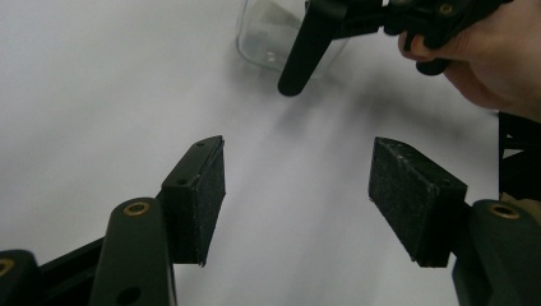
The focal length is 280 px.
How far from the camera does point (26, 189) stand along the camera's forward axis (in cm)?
13.9

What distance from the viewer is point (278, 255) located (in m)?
0.169

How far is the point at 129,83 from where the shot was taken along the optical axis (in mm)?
184

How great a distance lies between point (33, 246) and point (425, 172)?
16.9 cm

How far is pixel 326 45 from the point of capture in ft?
0.518

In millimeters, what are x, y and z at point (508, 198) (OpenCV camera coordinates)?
(304, 58, 351)

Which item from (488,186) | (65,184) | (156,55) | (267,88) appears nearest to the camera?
(65,184)

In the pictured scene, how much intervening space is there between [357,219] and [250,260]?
85mm

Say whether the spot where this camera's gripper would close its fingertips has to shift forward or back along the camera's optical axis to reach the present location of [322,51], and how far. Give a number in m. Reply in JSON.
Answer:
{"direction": "forward", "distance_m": 0.050}

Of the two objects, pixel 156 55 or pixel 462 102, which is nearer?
pixel 156 55

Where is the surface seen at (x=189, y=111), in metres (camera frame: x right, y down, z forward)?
(-0.056, -0.029, 0.190)

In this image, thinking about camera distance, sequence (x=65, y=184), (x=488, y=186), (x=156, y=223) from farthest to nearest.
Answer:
1. (x=488, y=186)
2. (x=65, y=184)
3. (x=156, y=223)

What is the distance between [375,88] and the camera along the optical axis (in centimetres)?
27.1

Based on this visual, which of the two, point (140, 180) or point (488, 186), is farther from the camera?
point (488, 186)

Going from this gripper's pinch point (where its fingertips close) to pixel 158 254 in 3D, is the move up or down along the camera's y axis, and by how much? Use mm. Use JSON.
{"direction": "down", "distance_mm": 18}

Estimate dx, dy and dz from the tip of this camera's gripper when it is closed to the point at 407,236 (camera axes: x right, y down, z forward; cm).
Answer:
(3.1, 2.3, -3.0)

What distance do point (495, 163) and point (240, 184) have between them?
0.279 m

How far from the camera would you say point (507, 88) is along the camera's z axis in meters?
0.203

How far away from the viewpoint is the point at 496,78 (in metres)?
0.198

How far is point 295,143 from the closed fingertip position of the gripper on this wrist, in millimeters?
99

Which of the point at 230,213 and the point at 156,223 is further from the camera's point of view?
the point at 230,213

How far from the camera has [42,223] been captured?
13.5 cm

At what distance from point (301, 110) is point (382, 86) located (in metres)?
0.106

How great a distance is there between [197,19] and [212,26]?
1.3 centimetres

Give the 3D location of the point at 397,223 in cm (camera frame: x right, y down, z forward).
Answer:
(4.0, 2.2, 8.7)

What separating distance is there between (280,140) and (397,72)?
177 millimetres

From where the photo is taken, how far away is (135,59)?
19.4cm
